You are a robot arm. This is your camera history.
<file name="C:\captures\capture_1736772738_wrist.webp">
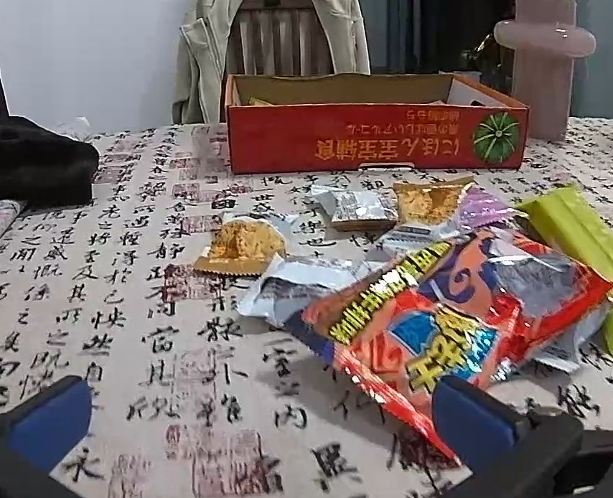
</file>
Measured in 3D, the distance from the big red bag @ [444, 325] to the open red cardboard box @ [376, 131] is 315 mm.
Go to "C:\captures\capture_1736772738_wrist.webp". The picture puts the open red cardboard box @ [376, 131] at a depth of 518 mm.
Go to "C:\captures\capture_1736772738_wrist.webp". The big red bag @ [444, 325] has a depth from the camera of 242 mm.
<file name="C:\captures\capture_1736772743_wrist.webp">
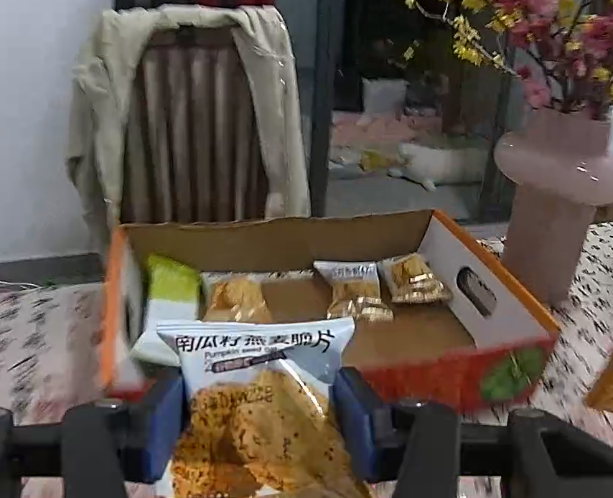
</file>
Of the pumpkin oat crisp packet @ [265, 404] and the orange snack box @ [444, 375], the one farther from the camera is the orange snack box.
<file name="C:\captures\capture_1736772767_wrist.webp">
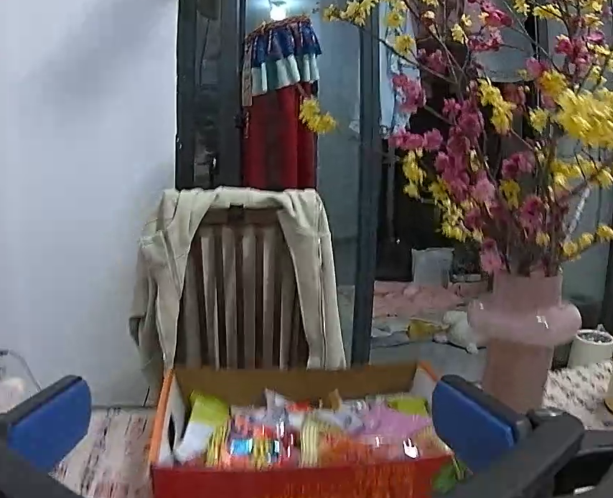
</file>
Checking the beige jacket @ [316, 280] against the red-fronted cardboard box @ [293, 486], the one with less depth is the red-fronted cardboard box.
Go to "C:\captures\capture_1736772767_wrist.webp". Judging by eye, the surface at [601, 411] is 646 mm from the camera.
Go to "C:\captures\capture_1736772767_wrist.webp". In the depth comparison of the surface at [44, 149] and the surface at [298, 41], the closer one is the surface at [298, 41].
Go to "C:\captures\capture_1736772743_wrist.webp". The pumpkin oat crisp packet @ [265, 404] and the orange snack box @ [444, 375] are 234 mm apart.
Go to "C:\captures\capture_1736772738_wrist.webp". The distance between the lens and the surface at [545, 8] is 609 mm.
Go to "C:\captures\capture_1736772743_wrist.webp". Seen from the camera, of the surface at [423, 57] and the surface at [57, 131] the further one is the surface at [423, 57].
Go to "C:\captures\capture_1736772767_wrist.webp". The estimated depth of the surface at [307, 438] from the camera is 493 mm.
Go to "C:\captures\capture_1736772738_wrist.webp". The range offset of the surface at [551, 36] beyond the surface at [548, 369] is 352 mm.
